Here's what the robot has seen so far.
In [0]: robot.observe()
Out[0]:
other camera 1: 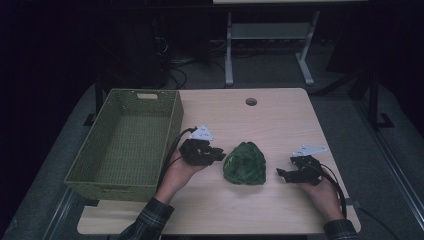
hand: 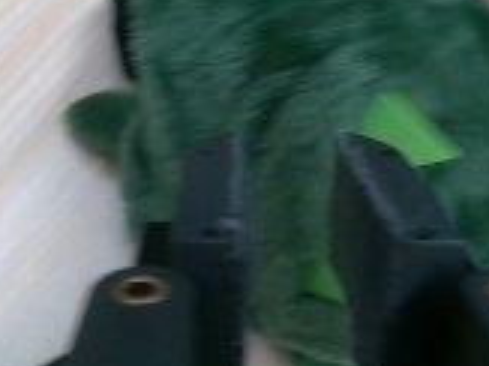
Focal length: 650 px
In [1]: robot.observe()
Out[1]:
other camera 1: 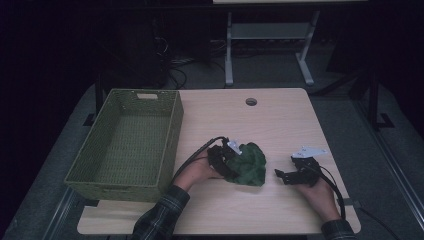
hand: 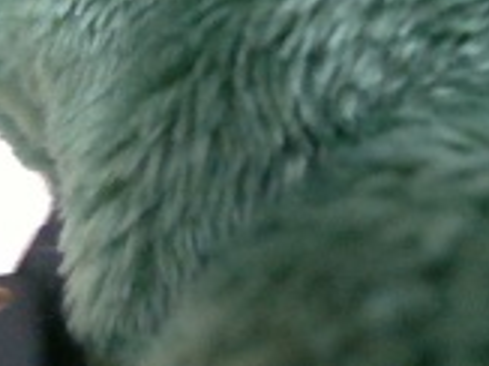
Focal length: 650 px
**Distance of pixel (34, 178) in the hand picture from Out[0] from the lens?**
~21.8 centimeters

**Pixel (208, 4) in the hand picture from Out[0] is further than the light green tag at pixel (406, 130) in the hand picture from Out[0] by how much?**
~5.1 centimeters

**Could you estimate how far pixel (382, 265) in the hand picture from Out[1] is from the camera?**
~6.4 centimeters

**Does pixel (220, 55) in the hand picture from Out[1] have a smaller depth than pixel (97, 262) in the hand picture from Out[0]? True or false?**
true

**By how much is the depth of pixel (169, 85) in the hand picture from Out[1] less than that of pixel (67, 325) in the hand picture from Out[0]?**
12.0 centimeters

